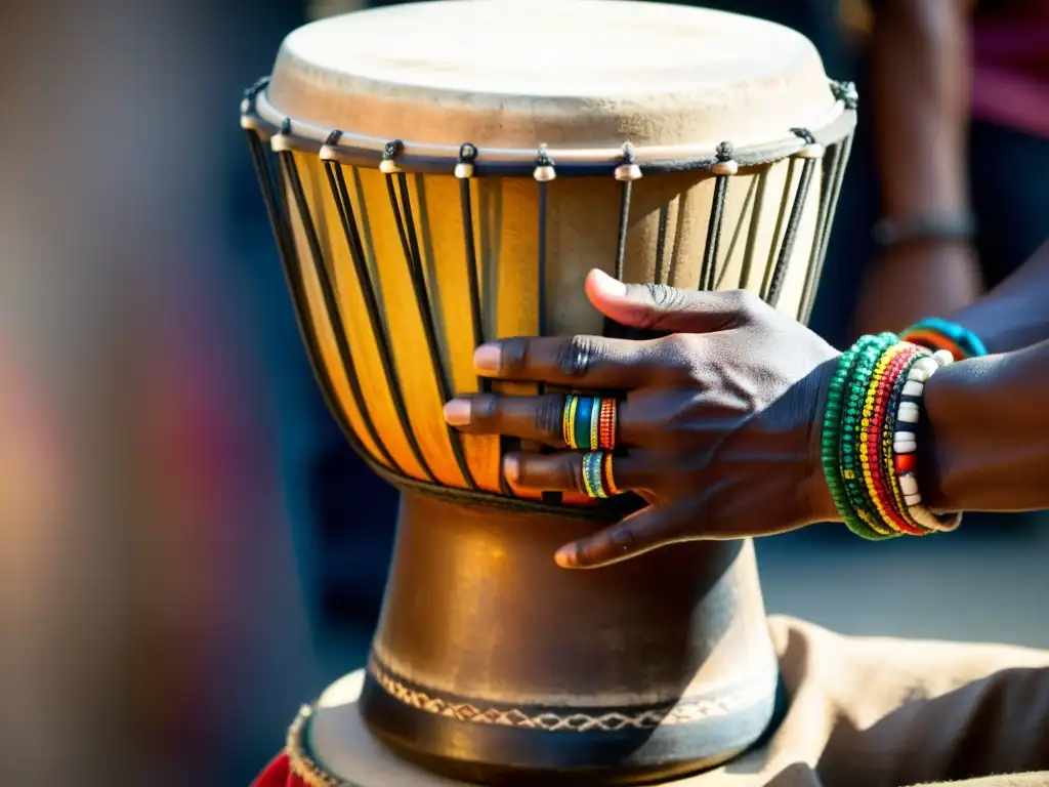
Q: wondering how long the white beaded bracelet @ (912, 440) is
Answer in millimeters.
A: About 73 mm, I think.
Q: Before I go further, how long is the vertical tuning rope @ (543, 189) in millimeters?
A: Looks like 162 mm.
Q: The green beaded bracelet @ (847, 429) — how long is it in millimeters?
A: Maybe 84 mm.
Q: Do you think the drum rim @ (521, 157) or the beaded bracelet @ (878, 437) is bigger in real life?
A: Larger one: the drum rim.
